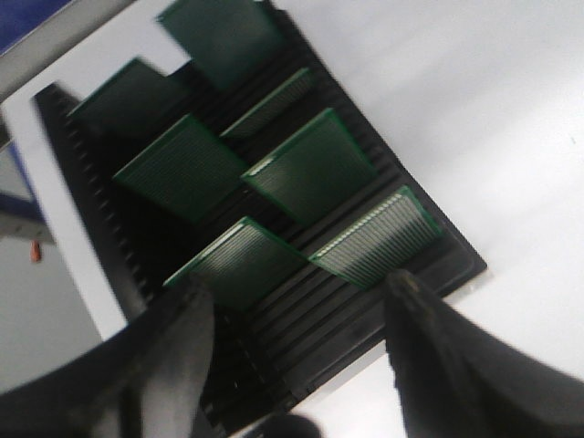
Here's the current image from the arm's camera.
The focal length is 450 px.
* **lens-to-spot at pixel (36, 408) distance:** 64 millimetres
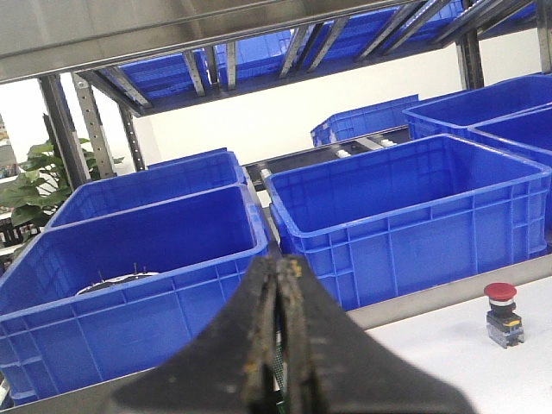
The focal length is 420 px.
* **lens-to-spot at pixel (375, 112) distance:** 1877 millimetres
